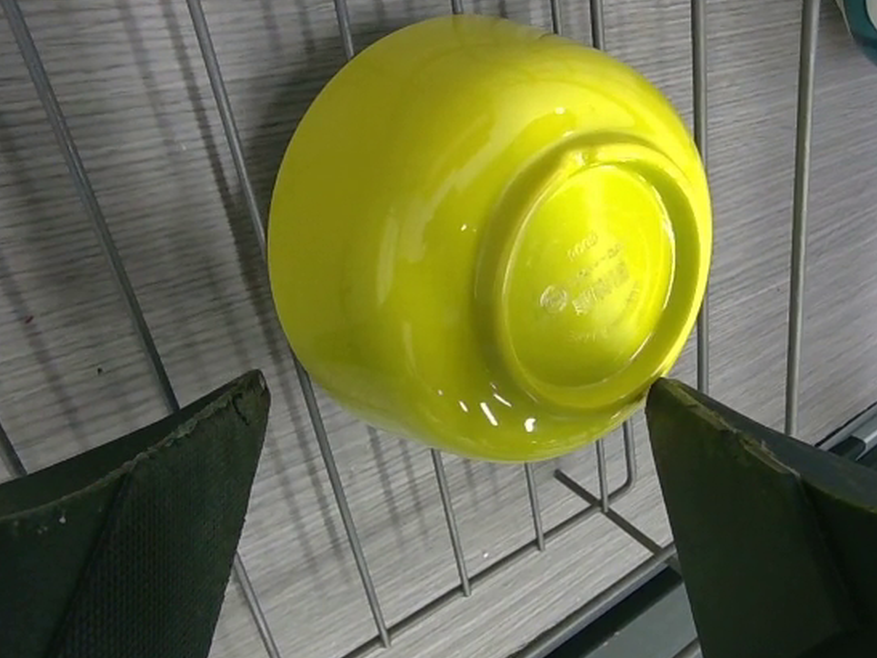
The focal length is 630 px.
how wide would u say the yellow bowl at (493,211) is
About 10.0 centimeters
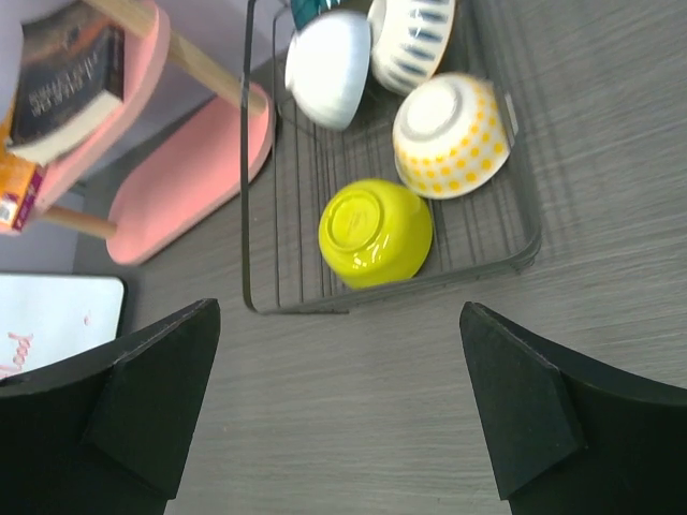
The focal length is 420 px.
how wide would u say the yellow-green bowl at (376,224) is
About 10.6 centimeters
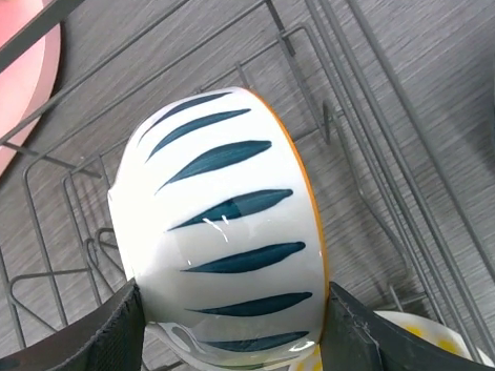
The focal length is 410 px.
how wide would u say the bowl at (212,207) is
About 6.5 centimeters
